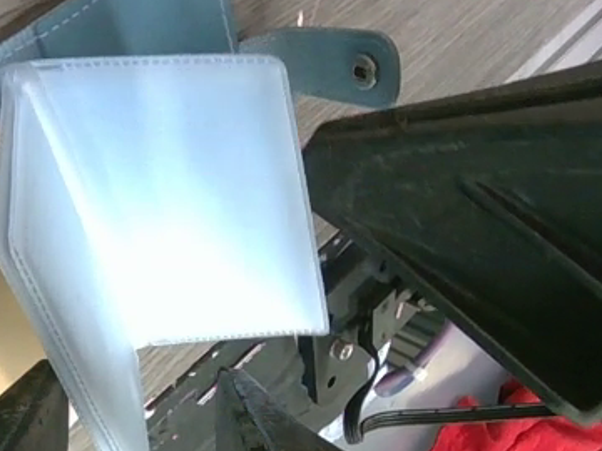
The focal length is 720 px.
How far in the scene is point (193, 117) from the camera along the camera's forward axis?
15.7cm

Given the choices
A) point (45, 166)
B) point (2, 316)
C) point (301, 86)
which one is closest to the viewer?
point (45, 166)

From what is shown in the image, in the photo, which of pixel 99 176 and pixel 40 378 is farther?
pixel 99 176

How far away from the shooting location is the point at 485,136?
15.1 centimetres

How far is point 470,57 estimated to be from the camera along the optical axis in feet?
1.15

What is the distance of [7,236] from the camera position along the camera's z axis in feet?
0.38

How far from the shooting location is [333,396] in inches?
13.46

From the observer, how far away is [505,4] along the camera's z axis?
1.180 ft

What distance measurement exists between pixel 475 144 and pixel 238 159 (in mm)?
49

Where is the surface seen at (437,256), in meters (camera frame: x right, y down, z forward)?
(0.028, 0.007, 0.164)

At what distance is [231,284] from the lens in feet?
0.57

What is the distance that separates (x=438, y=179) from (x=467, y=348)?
0.36m

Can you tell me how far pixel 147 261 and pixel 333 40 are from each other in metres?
0.08

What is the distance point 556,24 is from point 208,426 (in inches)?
11.24

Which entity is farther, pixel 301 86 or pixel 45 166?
pixel 301 86

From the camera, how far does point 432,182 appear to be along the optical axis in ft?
0.52

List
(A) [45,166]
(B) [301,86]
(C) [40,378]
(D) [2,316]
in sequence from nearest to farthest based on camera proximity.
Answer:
(C) [40,378] < (A) [45,166] < (D) [2,316] < (B) [301,86]

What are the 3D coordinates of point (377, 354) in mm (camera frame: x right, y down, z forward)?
(35, 62, 356)

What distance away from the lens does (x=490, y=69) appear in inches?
14.64

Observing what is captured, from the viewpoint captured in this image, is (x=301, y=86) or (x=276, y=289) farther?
(x=301, y=86)

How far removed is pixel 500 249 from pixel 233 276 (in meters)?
0.06

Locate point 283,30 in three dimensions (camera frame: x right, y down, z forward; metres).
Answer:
(-0.006, -0.054, 0.209)

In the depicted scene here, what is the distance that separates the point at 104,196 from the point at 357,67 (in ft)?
0.26
